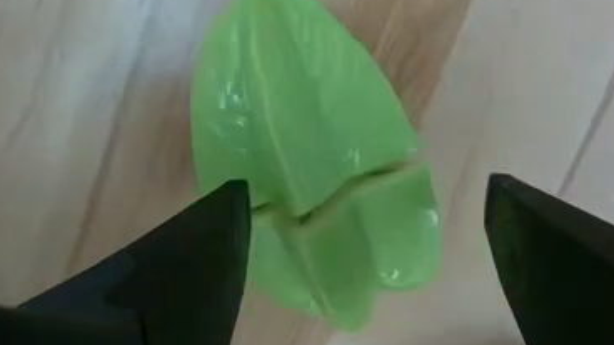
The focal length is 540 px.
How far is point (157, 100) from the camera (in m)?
0.144
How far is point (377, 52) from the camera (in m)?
0.143
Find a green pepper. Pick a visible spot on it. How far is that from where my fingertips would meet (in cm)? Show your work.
Where the fingertips would meet: at (366, 201), depth ≈ 11.0 cm
Green pepper: at (309, 155), depth ≈ 11.2 cm
Forward = object depth - fingertip depth = 11.2 - 11.0 = 0.2 cm
Right of the fingertips ≈ -1.1 cm
Down from the fingertips ≈ -0.9 cm
Total distance = √(forward² + right² + down²) = √(0.2² + (-1.1)² + (-0.9)²) = 1.4 cm
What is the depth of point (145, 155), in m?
0.146
